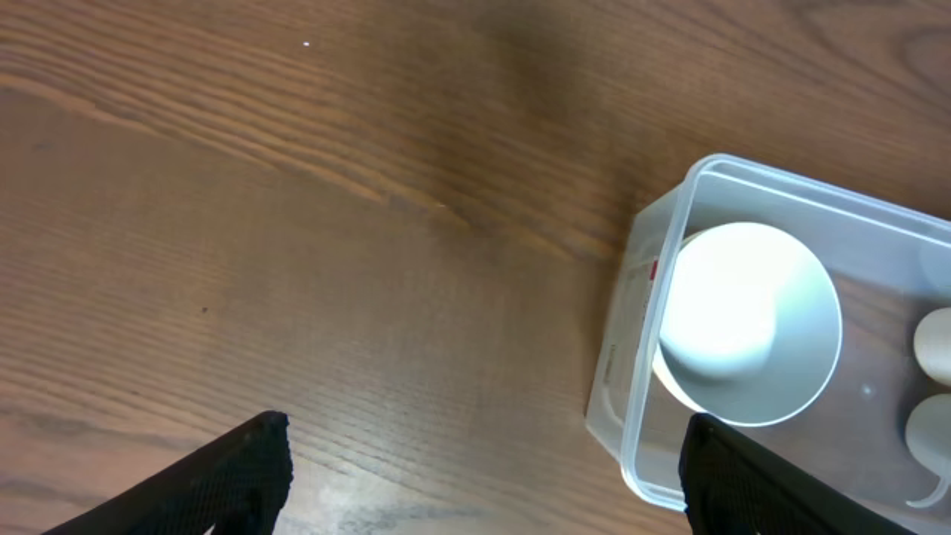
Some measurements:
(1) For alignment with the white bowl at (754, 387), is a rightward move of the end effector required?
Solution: Yes
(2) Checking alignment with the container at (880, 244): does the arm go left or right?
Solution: Right.
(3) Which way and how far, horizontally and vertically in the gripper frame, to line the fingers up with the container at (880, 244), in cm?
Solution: It's 25.1 centimetres right and 4.6 centimetres down.
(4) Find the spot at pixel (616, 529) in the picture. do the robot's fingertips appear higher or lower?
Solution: In the picture, the robot's fingertips appear higher than the spot at pixel (616, 529).
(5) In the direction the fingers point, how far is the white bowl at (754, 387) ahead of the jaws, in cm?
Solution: 17.1 centimetres forward.
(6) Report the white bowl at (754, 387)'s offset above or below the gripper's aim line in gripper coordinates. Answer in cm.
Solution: You'd move 13.1 centimetres down.
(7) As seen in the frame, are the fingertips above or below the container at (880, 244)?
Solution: The fingertips appear below the container at (880, 244) in the frame.
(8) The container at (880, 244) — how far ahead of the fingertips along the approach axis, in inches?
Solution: Roughly 8.1 inches ahead of the tips.
